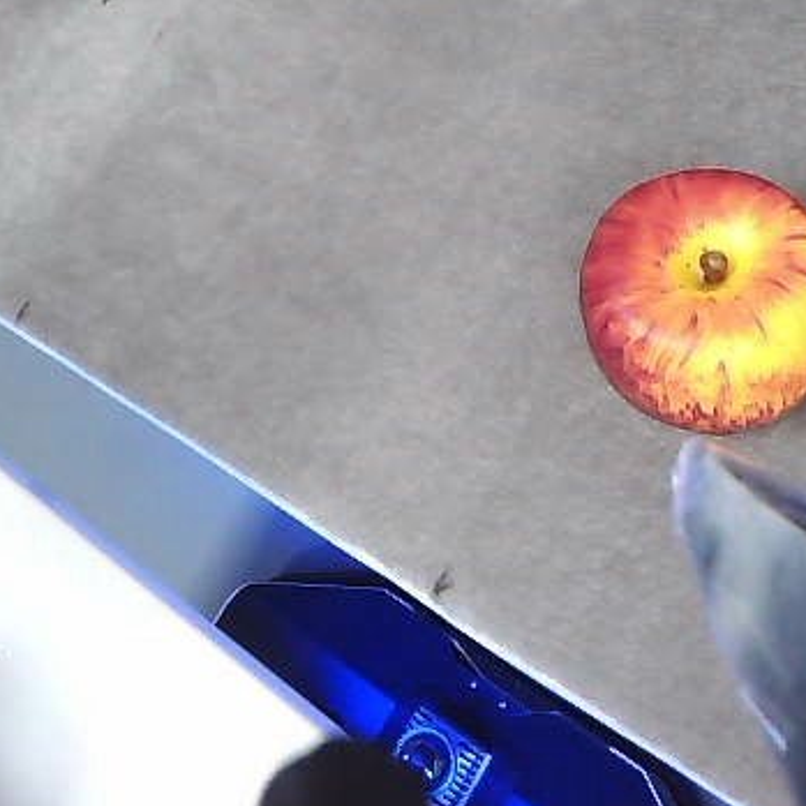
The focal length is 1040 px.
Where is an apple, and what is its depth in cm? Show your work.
Location: (712, 294)
Edges: (711, 169), (711, 433)
Span in pixels = 433 − 169 = 264 px
Real span ≈ 7.3 cm
Distance = focal length × real span ÷ span in pixels = 1040 × 7.3 ÷ 264 = 28.8 cm
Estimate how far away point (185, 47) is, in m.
0.471
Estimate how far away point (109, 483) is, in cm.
132.3
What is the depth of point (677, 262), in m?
0.283
